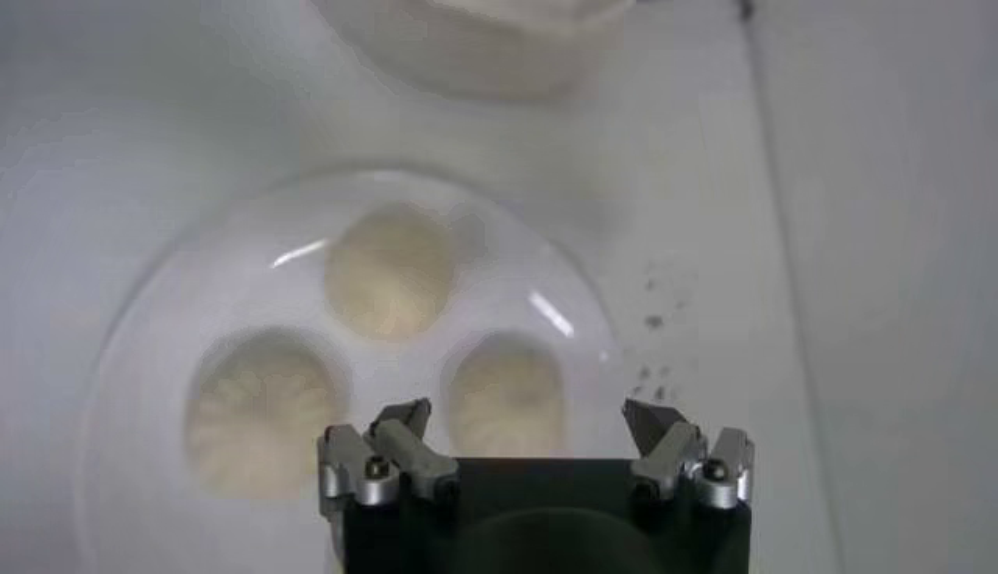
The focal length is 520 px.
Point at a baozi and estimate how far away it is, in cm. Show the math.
Location: (390, 272)
Endpoints: (390, 203), (390, 340)
Apparent size = 340 - 203 = 137 px
Actual size ≈ 9.0 cm
Depth = focal length × actual size / apparent size = 520 × 9.0 / 137 = 34.2 cm
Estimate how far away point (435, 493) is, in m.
0.144
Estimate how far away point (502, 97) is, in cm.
40.8
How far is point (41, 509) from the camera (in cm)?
26.1
